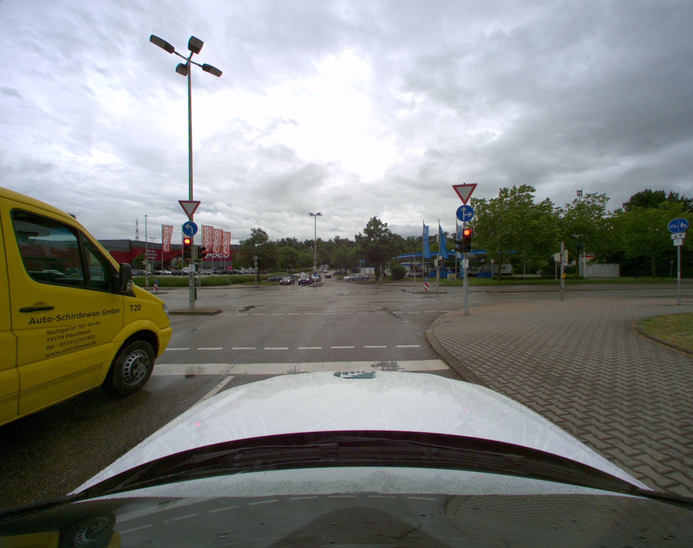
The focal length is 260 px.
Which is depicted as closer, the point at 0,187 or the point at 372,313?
the point at 0,187

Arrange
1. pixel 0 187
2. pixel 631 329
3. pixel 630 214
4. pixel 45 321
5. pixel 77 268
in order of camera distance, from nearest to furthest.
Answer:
pixel 0 187, pixel 45 321, pixel 77 268, pixel 631 329, pixel 630 214

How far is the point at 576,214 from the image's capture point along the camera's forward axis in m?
36.3

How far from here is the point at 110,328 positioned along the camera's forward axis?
300 centimetres

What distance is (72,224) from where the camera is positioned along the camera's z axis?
270 centimetres

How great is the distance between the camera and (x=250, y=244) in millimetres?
46364

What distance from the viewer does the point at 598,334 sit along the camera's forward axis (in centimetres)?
564

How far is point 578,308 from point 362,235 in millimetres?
36047

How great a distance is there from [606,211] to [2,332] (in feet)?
160

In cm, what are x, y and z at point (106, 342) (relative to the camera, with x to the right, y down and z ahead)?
(-280, 79, 296)

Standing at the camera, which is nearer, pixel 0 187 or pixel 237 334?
pixel 0 187

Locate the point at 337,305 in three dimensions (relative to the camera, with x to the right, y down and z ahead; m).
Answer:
(-0.72, 1.67, 13.21)

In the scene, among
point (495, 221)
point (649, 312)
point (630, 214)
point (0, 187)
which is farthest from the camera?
point (630, 214)

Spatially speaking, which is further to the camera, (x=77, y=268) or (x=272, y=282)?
(x=272, y=282)

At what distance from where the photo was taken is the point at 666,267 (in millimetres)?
48166

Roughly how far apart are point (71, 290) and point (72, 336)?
454 millimetres

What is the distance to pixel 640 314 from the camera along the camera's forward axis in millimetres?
8005

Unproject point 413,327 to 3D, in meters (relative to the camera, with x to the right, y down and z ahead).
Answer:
(1.82, 1.57, 7.57)

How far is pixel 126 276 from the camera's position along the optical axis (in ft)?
10.7

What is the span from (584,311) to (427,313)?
5169 mm

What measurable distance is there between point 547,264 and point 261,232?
4808 cm

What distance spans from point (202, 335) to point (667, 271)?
74.3 meters

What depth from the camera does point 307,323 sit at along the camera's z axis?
8.27 m
